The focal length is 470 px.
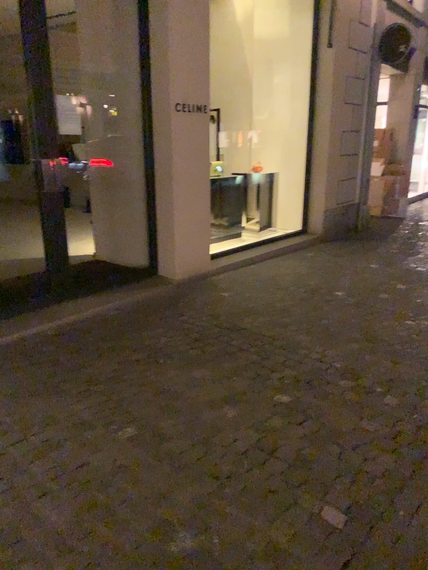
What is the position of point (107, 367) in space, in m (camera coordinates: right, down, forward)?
(-0.69, 0.58, 3.09)

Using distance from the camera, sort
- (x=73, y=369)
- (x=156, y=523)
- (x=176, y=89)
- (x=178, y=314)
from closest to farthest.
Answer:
(x=156, y=523) < (x=73, y=369) < (x=178, y=314) < (x=176, y=89)

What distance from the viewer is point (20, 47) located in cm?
351

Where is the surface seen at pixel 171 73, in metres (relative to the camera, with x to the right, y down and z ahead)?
(-0.37, -1.85, 4.26)

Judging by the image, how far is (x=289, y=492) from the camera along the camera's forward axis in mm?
2025

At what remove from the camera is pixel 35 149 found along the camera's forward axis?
370cm

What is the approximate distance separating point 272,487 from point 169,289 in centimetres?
272

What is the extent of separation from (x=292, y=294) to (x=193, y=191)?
4.60 feet

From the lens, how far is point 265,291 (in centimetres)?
458

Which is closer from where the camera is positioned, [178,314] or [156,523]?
[156,523]

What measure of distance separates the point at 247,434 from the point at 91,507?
85 cm

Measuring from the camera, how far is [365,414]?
2.61 meters

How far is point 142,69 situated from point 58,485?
3628mm

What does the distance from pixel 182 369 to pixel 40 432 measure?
0.99 m

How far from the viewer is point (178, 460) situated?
7.23 ft

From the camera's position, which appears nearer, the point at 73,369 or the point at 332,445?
the point at 332,445

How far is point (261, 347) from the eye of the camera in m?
3.43

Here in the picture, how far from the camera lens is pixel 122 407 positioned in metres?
2.63

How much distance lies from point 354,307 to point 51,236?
106 inches

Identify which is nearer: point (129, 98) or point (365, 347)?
point (365, 347)

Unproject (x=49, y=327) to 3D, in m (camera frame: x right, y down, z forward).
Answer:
(-1.27, 0.38, 3.66)

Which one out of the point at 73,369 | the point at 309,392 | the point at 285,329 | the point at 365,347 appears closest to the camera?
the point at 309,392

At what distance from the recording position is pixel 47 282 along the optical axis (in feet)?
13.9
